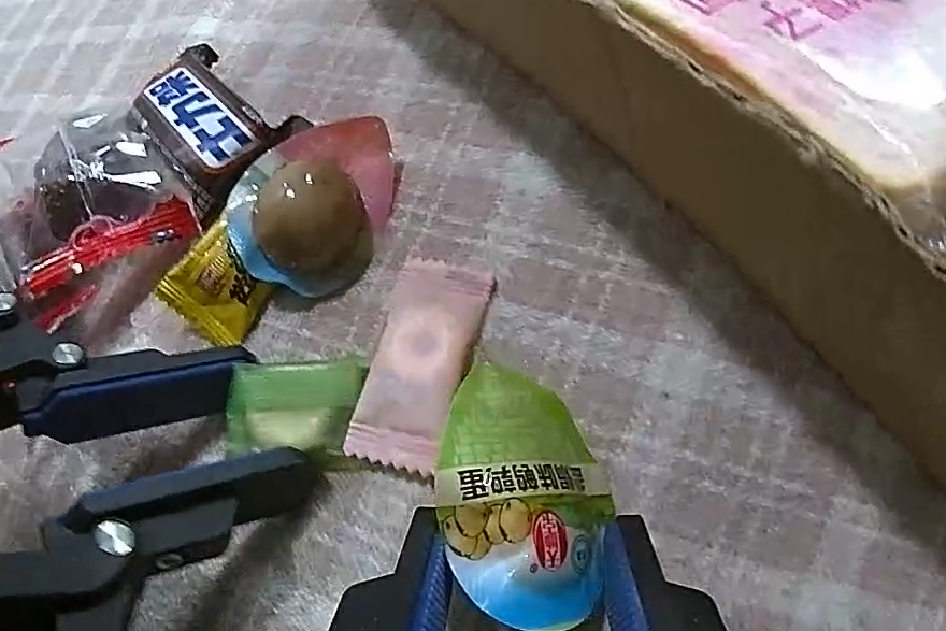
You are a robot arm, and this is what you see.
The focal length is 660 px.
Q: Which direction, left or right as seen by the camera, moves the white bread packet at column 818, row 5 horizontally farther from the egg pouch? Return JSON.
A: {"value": "right"}
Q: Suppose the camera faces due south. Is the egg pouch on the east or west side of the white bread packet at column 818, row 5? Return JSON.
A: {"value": "east"}
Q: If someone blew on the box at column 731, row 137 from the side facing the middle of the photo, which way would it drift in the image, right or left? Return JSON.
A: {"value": "right"}
